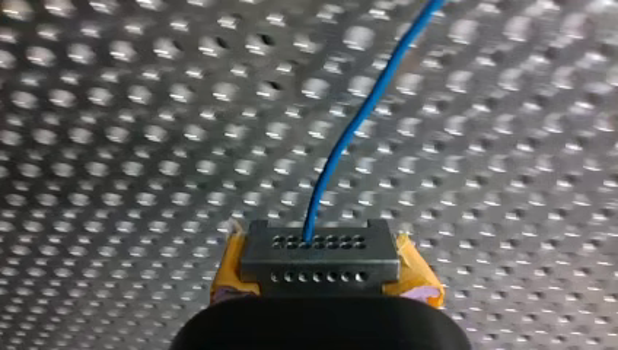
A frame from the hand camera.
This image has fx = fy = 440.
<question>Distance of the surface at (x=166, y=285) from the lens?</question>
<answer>28.5 cm</answer>
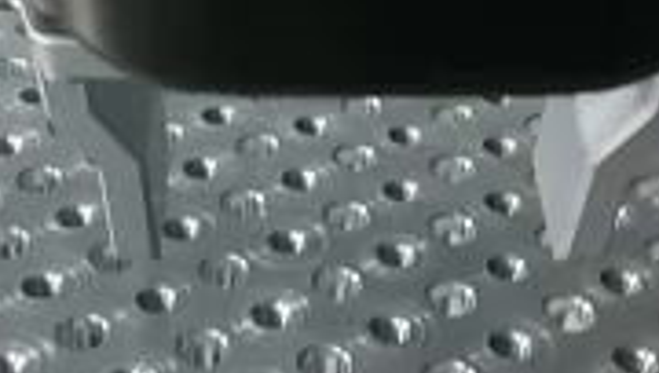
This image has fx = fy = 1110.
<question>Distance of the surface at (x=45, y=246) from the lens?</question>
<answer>19.8 cm</answer>
